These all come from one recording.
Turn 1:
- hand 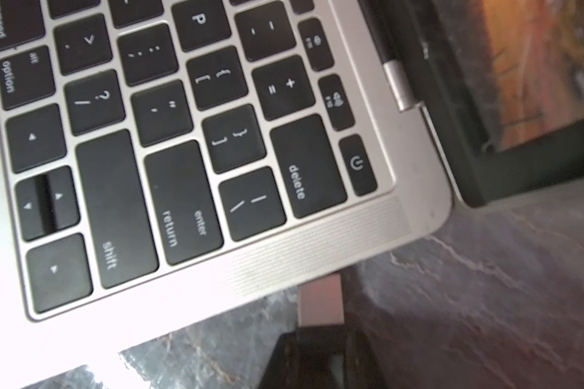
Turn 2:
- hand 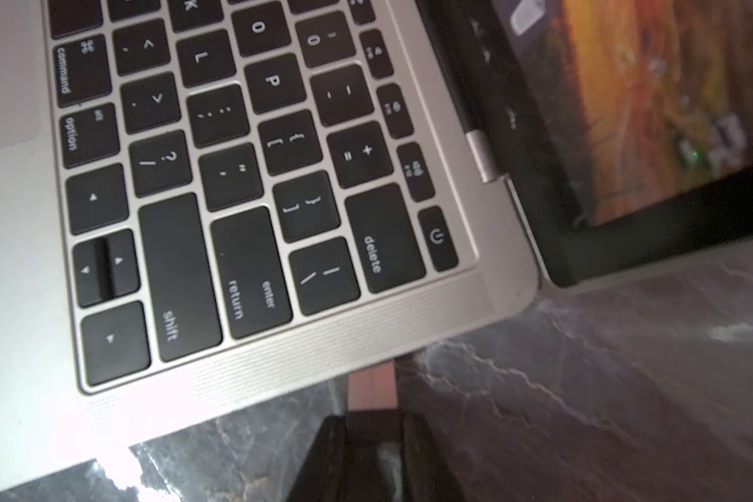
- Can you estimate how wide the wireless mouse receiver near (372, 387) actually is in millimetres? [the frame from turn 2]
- about 12 mm
